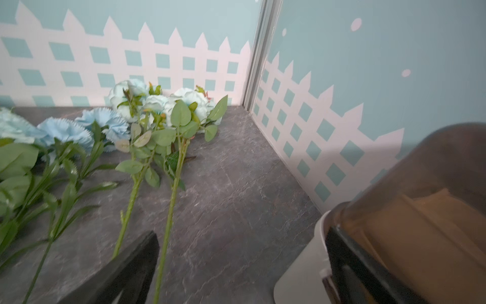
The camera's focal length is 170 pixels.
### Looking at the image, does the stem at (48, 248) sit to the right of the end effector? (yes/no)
no

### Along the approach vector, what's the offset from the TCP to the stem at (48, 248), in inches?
approx. 1.8 inches

